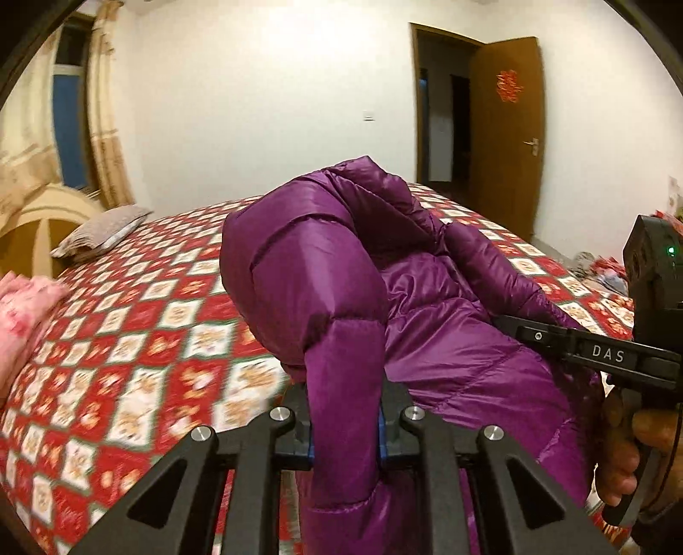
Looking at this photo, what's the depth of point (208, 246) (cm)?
68.4 cm
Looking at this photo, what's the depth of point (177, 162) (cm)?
163.3 cm
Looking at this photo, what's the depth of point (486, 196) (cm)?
232.3 cm
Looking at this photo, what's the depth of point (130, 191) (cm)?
128.2 cm
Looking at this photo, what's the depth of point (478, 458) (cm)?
6.1 cm
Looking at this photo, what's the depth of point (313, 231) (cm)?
10.6 cm
